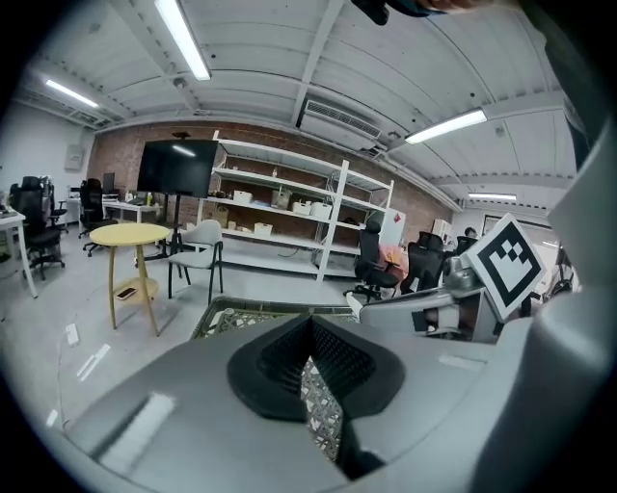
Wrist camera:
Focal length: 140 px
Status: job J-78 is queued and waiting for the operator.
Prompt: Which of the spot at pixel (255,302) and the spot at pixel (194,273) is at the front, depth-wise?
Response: spot at pixel (255,302)

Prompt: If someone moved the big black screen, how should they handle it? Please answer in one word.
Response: Carefully

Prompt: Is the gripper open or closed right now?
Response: It looks at least partly open.

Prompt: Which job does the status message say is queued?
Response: Job J-78

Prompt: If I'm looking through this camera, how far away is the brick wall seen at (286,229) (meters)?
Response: 2.75

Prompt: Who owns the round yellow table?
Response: The photo can't tell me that.

